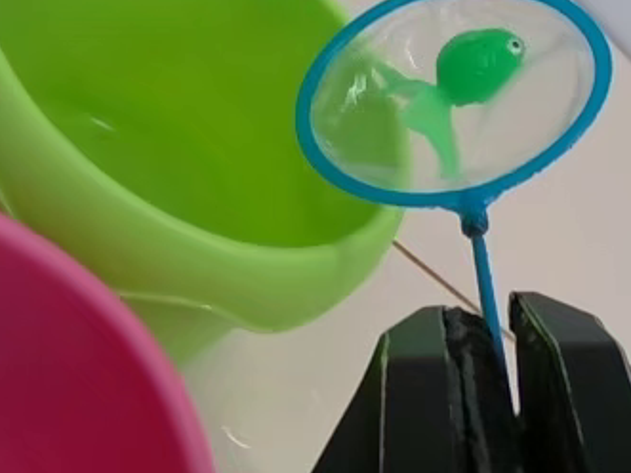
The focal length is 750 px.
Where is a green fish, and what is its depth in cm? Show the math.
Pixel: (477, 60)
Endpoints: (406, 126), (511, 79)
Apparent size = √((511 − 406)² + (126 − 79)²) = 115 px
Real size ≈ 2.8 cm
Depth = focal length × real size ÷ apparent size = 750 × 2.8 ÷ 115 = 18.3 cm
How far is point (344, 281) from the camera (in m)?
0.179
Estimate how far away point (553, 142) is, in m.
0.165
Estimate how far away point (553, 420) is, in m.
0.067
